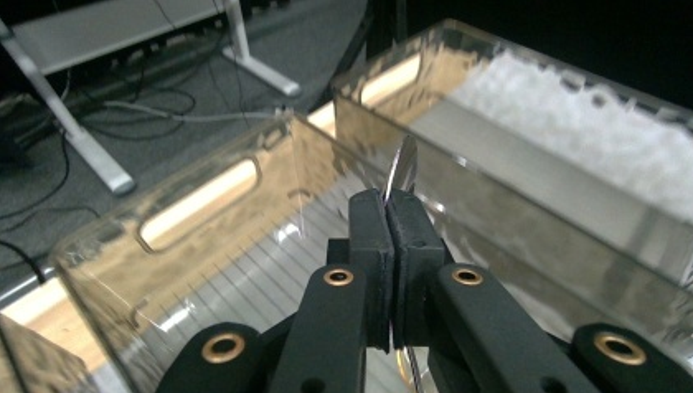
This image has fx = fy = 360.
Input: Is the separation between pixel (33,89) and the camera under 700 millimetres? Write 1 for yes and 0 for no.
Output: 0
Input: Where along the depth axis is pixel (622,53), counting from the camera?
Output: 448 millimetres
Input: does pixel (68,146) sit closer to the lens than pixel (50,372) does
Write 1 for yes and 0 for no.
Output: 0
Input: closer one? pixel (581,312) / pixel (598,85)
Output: Pixel (581,312)
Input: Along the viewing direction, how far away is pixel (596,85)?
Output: 269 millimetres
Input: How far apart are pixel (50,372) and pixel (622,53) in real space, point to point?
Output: 622 millimetres
